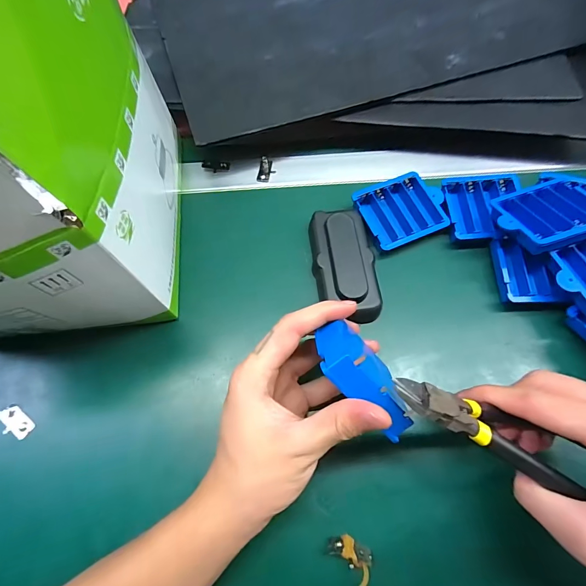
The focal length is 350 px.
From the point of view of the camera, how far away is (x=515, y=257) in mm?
299

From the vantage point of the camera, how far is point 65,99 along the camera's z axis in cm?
16.0

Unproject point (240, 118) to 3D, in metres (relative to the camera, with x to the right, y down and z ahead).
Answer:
(-0.050, -0.165, 0.331)

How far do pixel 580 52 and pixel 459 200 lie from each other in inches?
8.10

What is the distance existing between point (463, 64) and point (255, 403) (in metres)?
0.386

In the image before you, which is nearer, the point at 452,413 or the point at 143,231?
the point at 452,413

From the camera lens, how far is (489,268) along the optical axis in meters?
0.314

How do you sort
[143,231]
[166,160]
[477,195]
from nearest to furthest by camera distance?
[143,231] → [166,160] → [477,195]

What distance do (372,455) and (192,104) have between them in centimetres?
34.6

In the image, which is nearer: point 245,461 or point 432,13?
point 245,461

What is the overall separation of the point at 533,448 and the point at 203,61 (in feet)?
1.440

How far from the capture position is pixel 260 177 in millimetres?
360

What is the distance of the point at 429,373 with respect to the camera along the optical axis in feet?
0.908

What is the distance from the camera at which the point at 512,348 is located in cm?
28.7

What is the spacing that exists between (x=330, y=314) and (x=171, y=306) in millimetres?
146

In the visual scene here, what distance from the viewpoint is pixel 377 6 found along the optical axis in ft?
1.262

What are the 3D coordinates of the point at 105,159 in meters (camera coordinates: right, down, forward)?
(-0.101, -0.073, 0.190)

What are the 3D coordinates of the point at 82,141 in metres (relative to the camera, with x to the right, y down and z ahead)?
(-0.103, -0.074, 0.171)

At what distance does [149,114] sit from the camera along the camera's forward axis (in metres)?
0.258

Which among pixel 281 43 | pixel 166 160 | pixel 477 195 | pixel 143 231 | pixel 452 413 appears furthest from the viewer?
pixel 281 43

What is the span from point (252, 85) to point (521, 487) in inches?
15.09

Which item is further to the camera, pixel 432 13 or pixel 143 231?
pixel 432 13

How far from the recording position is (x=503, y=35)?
14.42 inches
